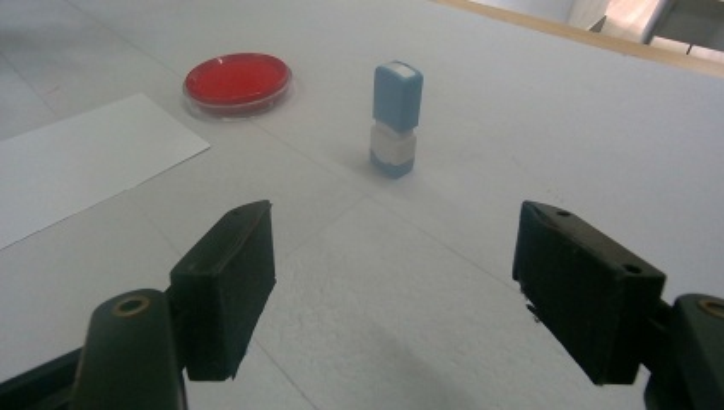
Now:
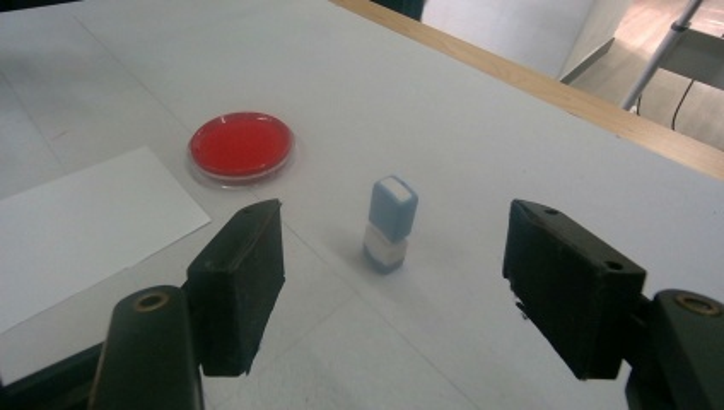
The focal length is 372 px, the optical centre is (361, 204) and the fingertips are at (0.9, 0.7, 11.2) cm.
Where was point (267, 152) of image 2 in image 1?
[265, 84]
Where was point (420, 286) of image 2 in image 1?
[433, 186]
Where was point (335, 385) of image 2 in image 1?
[351, 274]
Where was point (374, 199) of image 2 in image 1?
[377, 86]
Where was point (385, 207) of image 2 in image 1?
[388, 88]
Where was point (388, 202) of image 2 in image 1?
[391, 80]
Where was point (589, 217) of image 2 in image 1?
[603, 118]
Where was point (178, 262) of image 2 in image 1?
[179, 182]
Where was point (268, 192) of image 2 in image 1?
[268, 122]
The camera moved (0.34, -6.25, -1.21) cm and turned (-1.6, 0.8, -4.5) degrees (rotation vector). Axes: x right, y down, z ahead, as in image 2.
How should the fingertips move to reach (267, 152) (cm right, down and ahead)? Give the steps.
Match in image 1: (265, 84)
Lens distortion: small
Without the rotation = (265, 84) rotated by (1.6, -0.8, 4.5) degrees = (269, 64)
Shift in y = 64 - 152 = -88 px
Pixels from centre = 64 - 204 = -140 px
Depth = (focal length · move down - pixels from centre · move ahead) / shift = (372 · (-6.25) - (-140) · (-1.21)) / (-88) = (-2325 - 169.4) / (-88) = -2494.4 / (-88) = 28.3 cm
Right of the camera = (x - centre x) · depth / focal length = (267 - 361) · 28.3 / 372 = -7.2 cm
Down from the camera = (y - centre y) · depth / focal length = (152 - 204) · 28.3 / 372 = -4.0 cm
From the fingertips = (right, down, depth) - fingertips = (-7.2, -4.0, 28.3) - (0.9, 0.7, 11.2) = (-8.1, -4.7, 17.1) cm
Between the fingers? no
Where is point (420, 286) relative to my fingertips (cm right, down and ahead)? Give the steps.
Match in image 1: (433, 186)
Lens distortion: small
Without the rotation = (433, 186) rotated by (1.6, -0.8, 4.5) degrees = (429, 181)
Shift in y = 181 - 286 = -105 px
Pixels from centre = 181 - 204 = -23 px
Depth = (focal length · move down - pixels from centre · move ahead) / shift = (372 · (-6.25) - (-23) · (-1.21)) / (-105) = (-2325 - 27.83) / (-105) = -2352.83 / (-105) = 22.4 cm
Right of the camera = (x - centre x) · depth / focal length = (420 - 361) · 22.4 / 372 = 3.6 cm
Down from the camera = (y - centre y) · depth / focal length = (286 - 204) · 22.4 / 372 = 4.9 cm
From the fingertips = (right, down, depth) - fingertips = (3.6, 4.9, 22.4) - (0.9, 0.7, 11.2) = (2.7, 4.2, 11.2) cm
Between the fingers? no
